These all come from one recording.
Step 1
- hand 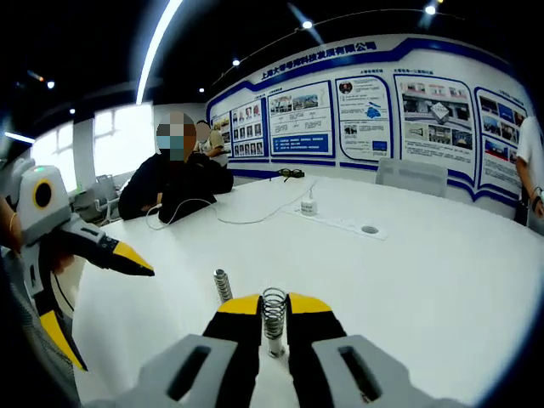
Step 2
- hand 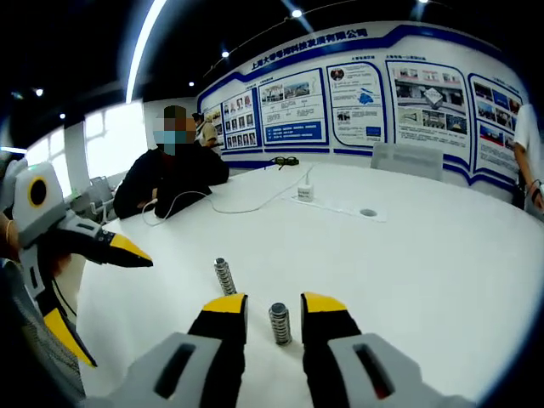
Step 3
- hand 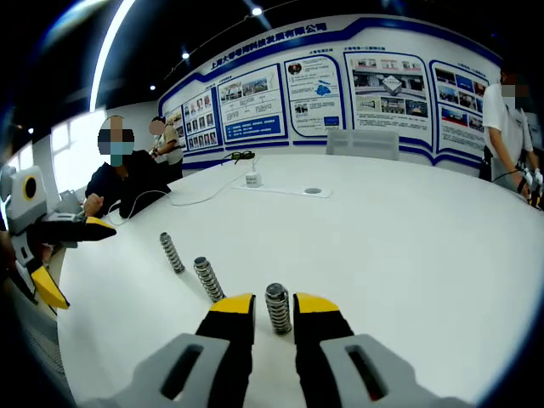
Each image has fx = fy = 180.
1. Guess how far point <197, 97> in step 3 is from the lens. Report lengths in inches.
About 103.9 in from the camera.
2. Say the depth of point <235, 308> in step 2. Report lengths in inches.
3.0 in or so.
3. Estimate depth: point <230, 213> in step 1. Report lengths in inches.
Looks like 20.5 in.
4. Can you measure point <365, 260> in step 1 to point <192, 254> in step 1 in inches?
12.4 in
